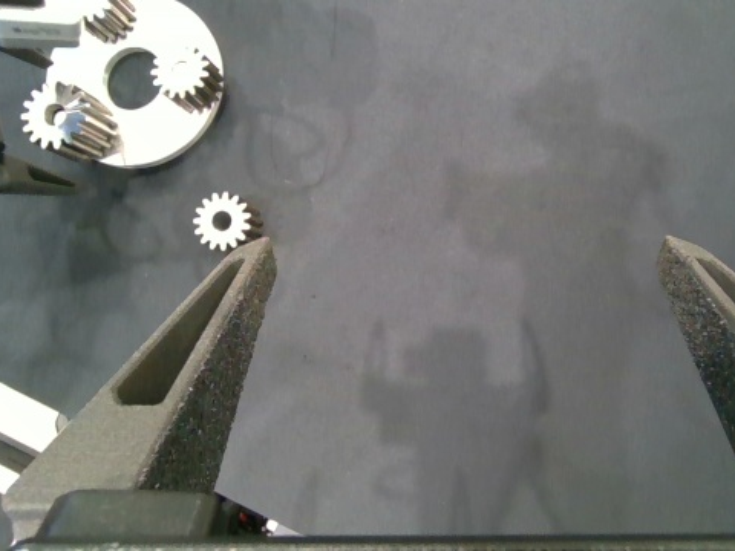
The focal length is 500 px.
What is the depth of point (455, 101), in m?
0.38
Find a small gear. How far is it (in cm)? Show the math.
Location: (227, 222)
Opposite edges: (195, 232), (252, 208)
Size in the image = sqrt((252 - 195)^2 + (232 - 208)^2) = 62 px
Actual size ≈ 4.4 cm
Depth = focal length * actual size / size in the image = 500 * 4.4 / 62 = 35.5 cm
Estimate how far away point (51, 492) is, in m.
0.07
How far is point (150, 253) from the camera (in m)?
0.38
